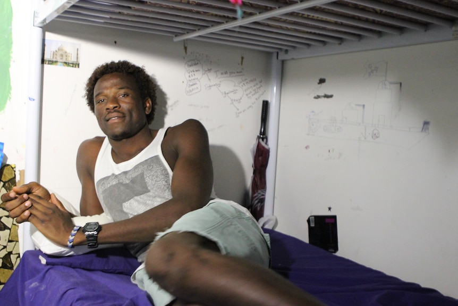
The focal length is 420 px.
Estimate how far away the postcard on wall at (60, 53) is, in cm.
159.3
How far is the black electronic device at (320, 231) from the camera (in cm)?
177.1
